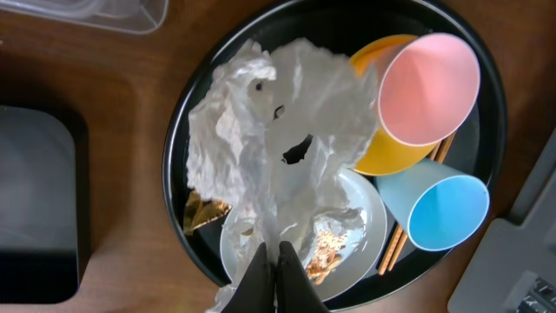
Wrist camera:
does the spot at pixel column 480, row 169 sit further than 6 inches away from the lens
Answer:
yes
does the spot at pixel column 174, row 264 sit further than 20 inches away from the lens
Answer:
no
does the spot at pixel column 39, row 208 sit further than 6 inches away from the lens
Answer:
yes
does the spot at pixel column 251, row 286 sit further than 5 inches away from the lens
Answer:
no
